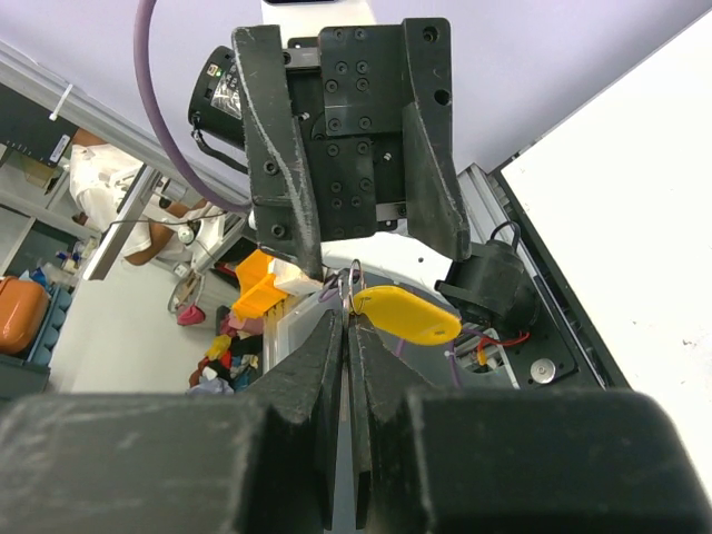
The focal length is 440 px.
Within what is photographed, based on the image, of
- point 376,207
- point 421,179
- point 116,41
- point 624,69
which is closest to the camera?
point 421,179

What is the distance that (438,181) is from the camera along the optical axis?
0.166 m

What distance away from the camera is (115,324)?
2391mm

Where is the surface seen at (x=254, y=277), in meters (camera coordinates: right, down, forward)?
(-0.230, 0.028, 1.016)

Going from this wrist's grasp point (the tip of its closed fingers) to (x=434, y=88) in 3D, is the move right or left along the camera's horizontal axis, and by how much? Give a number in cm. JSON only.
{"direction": "right", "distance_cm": 3.8}

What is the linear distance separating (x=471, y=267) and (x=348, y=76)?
1.014 ft

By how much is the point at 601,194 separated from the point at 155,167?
620mm

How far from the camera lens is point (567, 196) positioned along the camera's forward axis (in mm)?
591

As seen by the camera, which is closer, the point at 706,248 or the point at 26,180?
the point at 706,248

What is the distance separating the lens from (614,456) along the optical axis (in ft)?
0.101

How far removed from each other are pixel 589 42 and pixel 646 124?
0.152 metres

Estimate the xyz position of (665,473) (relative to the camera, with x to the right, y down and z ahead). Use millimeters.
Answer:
(22, 14, 30)

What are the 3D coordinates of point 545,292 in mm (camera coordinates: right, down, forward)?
(243, 34, 554)

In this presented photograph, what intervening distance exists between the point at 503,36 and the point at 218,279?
7.787 ft

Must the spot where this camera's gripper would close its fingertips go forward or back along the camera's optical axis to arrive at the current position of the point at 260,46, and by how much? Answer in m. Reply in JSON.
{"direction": "forward", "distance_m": 0.037}

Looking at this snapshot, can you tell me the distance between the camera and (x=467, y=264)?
477 millimetres

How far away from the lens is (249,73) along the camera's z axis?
183mm

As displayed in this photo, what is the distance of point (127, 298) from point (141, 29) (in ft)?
8.678

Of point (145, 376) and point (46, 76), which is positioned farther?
point (145, 376)

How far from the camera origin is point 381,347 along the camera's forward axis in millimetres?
107

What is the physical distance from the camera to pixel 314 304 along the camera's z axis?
35.81 inches

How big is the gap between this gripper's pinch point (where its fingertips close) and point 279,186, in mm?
80

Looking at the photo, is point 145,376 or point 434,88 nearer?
point 434,88

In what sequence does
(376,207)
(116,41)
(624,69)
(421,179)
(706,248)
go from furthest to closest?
1. (624,69)
2. (116,41)
3. (706,248)
4. (376,207)
5. (421,179)

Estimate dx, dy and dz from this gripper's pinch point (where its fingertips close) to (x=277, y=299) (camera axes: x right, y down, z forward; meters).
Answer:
(-0.170, 0.059, 0.849)

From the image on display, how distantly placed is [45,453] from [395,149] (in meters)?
0.208

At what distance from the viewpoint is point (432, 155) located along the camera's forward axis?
172 millimetres
